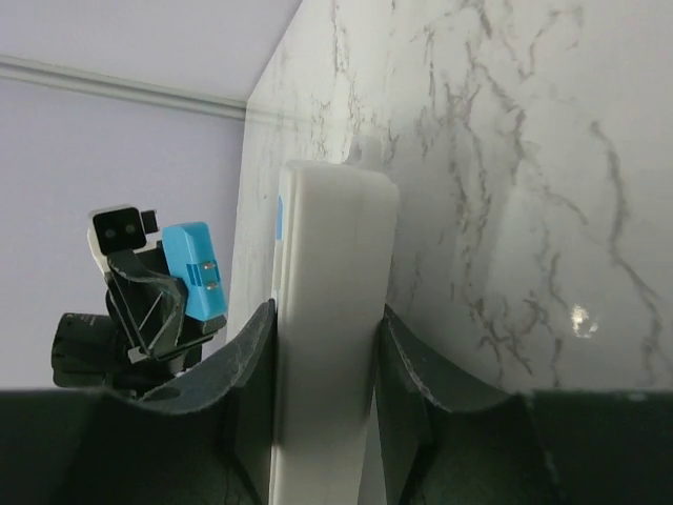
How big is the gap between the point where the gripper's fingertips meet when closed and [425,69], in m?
0.10

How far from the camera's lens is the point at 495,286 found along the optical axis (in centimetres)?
10.9

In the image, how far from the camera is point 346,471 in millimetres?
130

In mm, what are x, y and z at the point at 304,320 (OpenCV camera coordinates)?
(-8, 19, 116)

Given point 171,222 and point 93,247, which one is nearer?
point 93,247

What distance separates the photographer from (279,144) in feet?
1.35

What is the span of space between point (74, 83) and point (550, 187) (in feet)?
2.51

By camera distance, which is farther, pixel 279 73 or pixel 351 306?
pixel 279 73

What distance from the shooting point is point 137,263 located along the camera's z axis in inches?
13.32

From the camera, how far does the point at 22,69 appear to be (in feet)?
2.03

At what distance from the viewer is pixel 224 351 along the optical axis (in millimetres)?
98

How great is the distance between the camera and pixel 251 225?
1.789 feet

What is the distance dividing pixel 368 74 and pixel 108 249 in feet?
0.98

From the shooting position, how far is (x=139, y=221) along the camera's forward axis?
394 mm

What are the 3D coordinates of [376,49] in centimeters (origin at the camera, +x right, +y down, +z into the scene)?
(2.0, -9.8, 19.7)

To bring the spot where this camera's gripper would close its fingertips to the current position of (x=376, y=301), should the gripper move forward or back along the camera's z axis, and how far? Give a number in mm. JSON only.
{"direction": "back", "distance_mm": 29}

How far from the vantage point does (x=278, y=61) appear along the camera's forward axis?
45.4cm

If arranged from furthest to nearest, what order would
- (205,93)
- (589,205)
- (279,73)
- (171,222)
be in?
(171,222), (205,93), (279,73), (589,205)

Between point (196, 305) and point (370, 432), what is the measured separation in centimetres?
15.9

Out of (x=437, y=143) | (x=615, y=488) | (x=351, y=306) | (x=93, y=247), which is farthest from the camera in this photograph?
(x=93, y=247)

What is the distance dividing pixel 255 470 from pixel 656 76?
4.41 inches

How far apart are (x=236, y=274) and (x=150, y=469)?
0.64m

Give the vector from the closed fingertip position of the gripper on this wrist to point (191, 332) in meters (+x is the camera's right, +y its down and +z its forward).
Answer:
(-0.115, 0.044, 0.187)

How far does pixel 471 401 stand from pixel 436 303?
7.0 cm

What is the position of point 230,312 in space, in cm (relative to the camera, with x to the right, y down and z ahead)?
(-18.0, 10.3, 71.1)

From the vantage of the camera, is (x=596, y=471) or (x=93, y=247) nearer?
(x=596, y=471)

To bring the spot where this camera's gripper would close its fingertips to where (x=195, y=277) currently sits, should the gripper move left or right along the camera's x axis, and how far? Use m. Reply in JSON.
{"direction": "left", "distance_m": 0.089}
